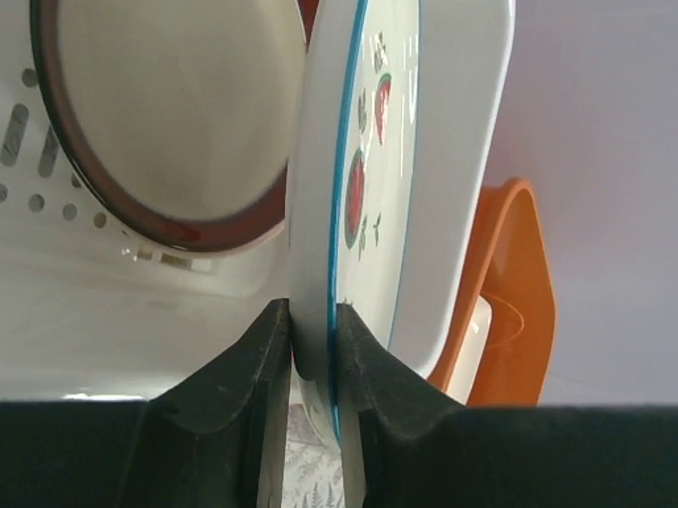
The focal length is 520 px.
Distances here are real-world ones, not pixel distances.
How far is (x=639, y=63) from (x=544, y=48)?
67mm

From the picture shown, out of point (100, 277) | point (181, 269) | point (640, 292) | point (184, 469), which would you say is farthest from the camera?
point (640, 292)

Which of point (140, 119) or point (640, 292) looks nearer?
point (140, 119)

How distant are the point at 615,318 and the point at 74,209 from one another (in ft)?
2.335

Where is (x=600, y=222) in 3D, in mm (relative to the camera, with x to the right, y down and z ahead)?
(279, -34, 560)

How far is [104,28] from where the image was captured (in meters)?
0.224

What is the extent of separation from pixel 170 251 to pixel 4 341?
0.331 feet

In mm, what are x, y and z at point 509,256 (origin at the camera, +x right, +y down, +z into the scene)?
(196, 3, 604)

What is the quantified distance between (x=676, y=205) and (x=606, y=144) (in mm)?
98

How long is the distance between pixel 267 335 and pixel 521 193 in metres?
0.407

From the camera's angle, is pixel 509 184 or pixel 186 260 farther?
pixel 509 184

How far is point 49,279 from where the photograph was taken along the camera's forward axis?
10.64 inches

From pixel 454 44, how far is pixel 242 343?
318mm

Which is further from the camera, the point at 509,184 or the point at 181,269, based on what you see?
the point at 509,184

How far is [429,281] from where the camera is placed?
35.1 centimetres

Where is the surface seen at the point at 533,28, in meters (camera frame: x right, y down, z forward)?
(0.147, -0.170, 0.393)

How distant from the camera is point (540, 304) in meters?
0.680

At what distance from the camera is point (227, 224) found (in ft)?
1.007

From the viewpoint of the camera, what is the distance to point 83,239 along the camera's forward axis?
0.276 meters

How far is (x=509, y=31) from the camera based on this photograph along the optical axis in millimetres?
350

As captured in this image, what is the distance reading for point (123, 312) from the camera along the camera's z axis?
325 mm

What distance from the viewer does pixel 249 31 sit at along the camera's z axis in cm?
29.2

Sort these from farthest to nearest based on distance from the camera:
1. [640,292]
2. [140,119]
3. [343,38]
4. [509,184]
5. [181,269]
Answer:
[640,292] > [509,184] > [181,269] > [140,119] > [343,38]
